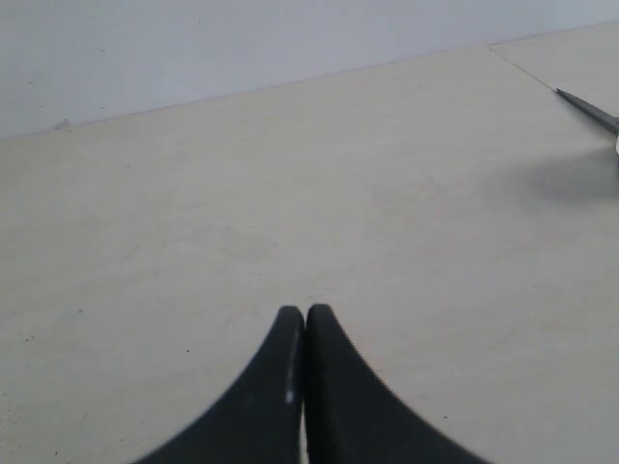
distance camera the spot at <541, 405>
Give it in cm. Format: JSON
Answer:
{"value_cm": 26}
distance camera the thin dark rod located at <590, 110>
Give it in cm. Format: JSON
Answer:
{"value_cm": 49}
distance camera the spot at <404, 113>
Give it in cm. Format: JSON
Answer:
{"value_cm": 55}
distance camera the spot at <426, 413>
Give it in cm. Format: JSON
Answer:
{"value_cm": 27}
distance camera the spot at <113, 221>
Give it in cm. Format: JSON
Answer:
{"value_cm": 46}
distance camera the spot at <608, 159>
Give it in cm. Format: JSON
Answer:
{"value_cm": 43}
